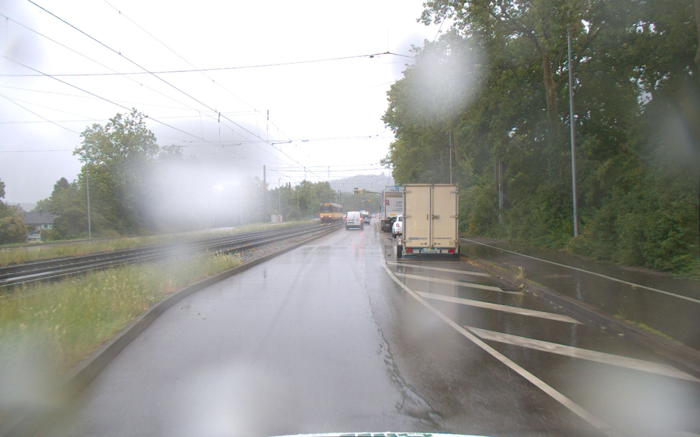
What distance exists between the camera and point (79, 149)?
2547 inches

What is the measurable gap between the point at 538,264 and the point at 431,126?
117 ft

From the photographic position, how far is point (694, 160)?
38.7 ft

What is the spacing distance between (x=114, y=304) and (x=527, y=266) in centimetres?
946

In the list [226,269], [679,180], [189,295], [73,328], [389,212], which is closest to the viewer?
[73,328]

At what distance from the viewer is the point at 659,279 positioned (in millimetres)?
12001

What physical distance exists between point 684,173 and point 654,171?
55 cm

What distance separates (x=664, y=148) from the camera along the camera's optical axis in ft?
39.4

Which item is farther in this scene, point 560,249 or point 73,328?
point 560,249

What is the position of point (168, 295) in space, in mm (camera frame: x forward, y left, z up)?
(10230, 3258, -1330)

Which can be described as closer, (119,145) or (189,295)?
(189,295)

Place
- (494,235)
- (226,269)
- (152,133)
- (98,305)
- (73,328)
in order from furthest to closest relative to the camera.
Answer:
(152,133), (494,235), (226,269), (98,305), (73,328)

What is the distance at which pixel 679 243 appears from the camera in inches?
499

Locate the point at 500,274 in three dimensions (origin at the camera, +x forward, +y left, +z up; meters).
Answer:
(15.49, -3.81, -1.48)

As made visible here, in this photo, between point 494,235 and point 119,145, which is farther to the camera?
point 119,145

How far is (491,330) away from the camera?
25.7 feet

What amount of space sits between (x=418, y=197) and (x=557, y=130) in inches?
320

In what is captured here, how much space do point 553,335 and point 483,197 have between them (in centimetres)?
3096

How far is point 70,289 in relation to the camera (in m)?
8.71

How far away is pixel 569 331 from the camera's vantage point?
774 cm

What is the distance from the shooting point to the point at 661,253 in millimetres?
13508

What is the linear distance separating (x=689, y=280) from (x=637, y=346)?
19.8 ft

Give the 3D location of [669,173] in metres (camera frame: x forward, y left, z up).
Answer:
(11.99, -6.39, 0.81)
